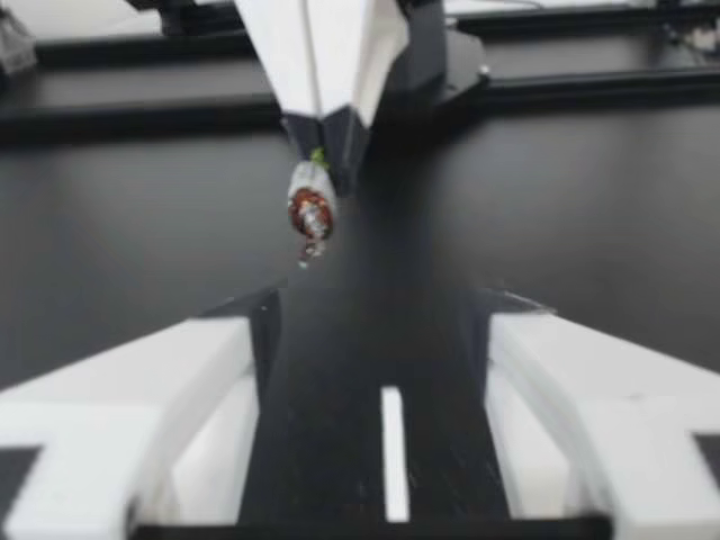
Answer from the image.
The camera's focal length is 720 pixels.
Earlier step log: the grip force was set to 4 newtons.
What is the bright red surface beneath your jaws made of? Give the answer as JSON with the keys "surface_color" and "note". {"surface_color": "black", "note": "The surface is dark, not bright red, and its material can't be told for certain from the photo."}
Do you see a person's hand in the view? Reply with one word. No
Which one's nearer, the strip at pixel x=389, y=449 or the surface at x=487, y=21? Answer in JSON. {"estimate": "strip at pixel x=389, y=449"}
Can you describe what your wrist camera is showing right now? Two white jaws with dark tips reach in from the left and right over a dark surface. Beyond them, another white gripper with black tips comes down from the top, with a small whitish object with a reddish-brown end at its tips. The background has dark rails and is slightly blurry.
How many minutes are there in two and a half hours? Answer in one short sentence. There are 150 minutes in two and a half hours.
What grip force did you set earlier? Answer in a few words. 4 newtons
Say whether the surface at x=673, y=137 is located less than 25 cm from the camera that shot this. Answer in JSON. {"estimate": false}
